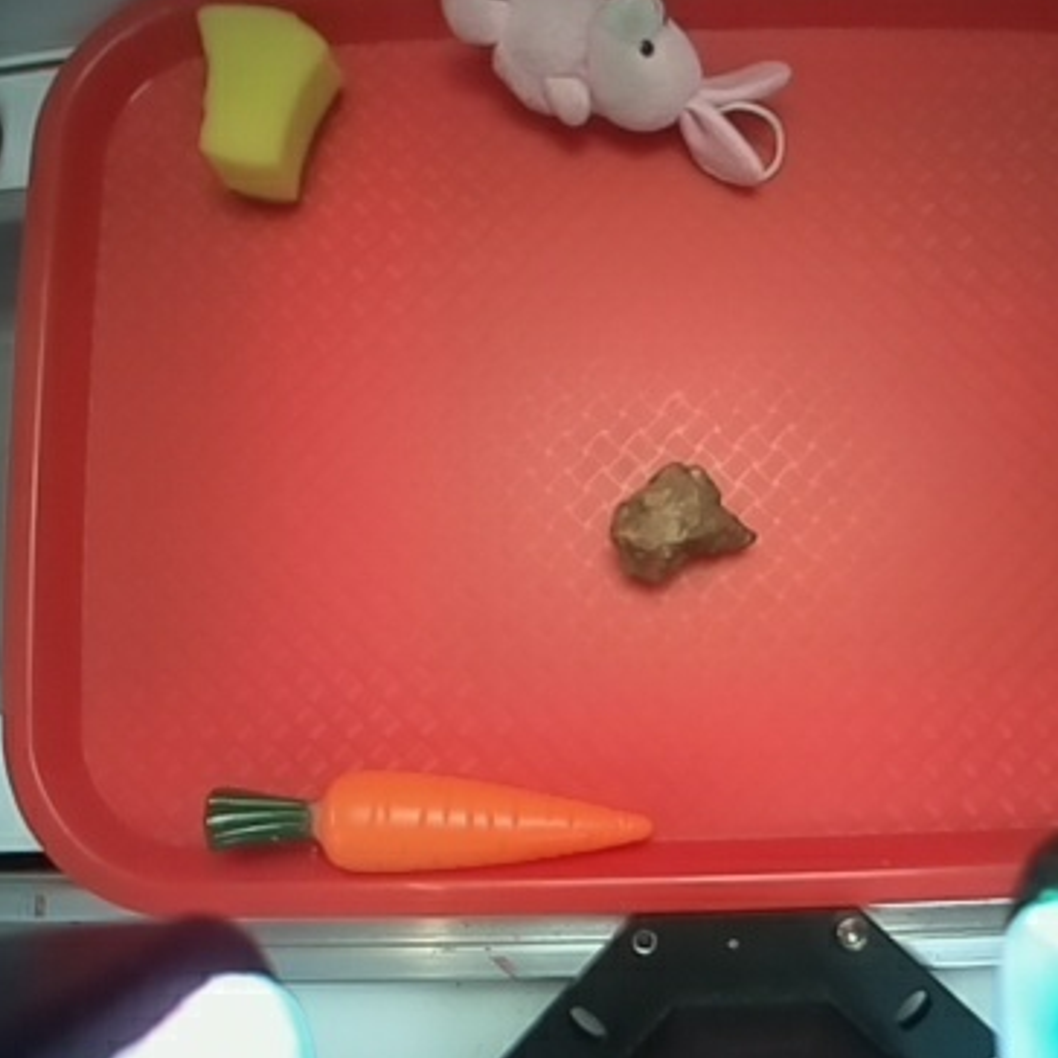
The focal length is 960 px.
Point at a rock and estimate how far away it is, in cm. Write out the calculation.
Location: (675, 515)
Opposite edges: (611, 546), (721, 501)
Size in pixels = sqrt((721 - 611)^2 + (546 - 501)^2) = 119 px
Physical size ≈ 3.7 cm
Depth = focal length * physical size / size in pixels = 960 * 3.7 / 119 = 29.8 cm
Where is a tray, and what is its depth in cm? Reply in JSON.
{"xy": [1007, 277], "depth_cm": 31.8}
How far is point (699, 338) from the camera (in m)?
0.314
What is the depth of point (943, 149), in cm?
32.1
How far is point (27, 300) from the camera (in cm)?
30.0
